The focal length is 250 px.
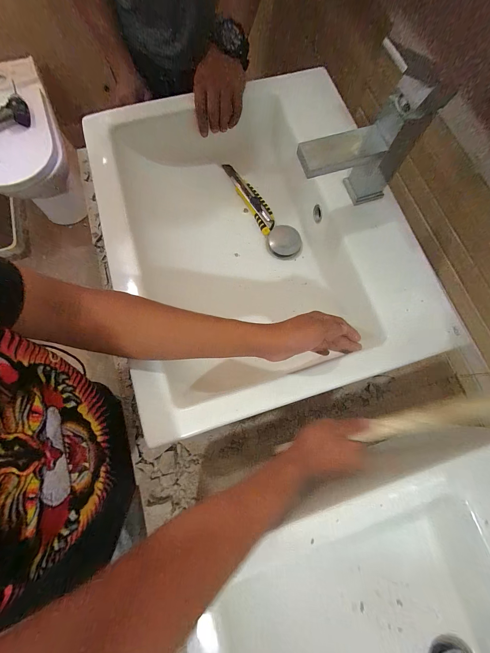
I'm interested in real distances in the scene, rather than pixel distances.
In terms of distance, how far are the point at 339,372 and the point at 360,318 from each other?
12.0 centimetres

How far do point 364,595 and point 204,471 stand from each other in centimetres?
29.1

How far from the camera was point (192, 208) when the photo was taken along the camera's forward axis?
1.823 ft

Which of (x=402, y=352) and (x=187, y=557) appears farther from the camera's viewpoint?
(x=402, y=352)

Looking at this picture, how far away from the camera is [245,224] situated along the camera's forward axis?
1.710 feet

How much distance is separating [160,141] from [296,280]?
37.6 centimetres

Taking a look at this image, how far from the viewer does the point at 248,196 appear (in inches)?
20.71

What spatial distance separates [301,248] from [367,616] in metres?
0.591

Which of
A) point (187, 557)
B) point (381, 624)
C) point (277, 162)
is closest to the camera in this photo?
point (187, 557)

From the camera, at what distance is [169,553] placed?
21.6cm

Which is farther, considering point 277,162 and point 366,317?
point 277,162

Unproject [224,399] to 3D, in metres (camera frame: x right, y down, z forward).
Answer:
(-0.027, 0.095, 0.328)

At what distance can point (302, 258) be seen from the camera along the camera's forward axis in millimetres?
500

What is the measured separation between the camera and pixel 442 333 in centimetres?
36.1

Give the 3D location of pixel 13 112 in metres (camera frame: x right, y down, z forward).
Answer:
(-1.047, -0.969, 1.147)

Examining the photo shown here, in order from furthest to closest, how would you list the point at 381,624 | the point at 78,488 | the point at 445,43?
1. the point at 381,624
2. the point at 445,43
3. the point at 78,488

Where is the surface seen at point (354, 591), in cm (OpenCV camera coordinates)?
(16.1, 39.0, 37.3)

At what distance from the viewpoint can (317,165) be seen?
30.8 centimetres

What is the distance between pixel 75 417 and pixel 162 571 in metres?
0.200

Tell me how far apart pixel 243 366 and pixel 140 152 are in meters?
0.454

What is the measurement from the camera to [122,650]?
16.9 centimetres

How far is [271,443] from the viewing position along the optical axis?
1.504ft

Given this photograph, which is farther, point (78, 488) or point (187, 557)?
point (78, 488)
